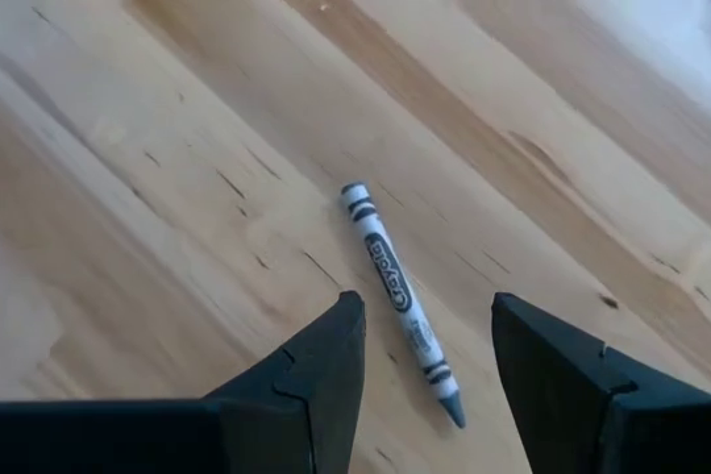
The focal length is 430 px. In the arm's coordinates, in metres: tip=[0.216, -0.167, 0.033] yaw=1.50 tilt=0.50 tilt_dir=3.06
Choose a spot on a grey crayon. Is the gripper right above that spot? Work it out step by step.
Grey crayon: at (400, 302)
Where the gripper would land: (425, 307)
Offset right in the picture ≈ -0.008 m
Offset up in the picture ≈ 0.002 m
Picture right, in the arm's axes = (cos(yaw), sin(yaw)) = (cos(1.50), sin(1.50)) = (0.071, 0.997)
Picture up, in the arm's axes = (-sin(yaw), cos(yaw)) = (-0.997, 0.071)
Move = offset right * picture right + offset up * picture up = -0.008 * (0.071, 0.997) + 0.002 * (-0.997, 0.071) = (-0.003, -0.008) m
New position = tip + move = (0.216, -0.167) + (-0.003, -0.008) = (0.213, -0.175) m
Distance to move = sqrt((-0.003)^2 + (-0.008)^2) = 0.009 m
Lined up (within 0.02 m)? 0.009 < 0.02, so yes
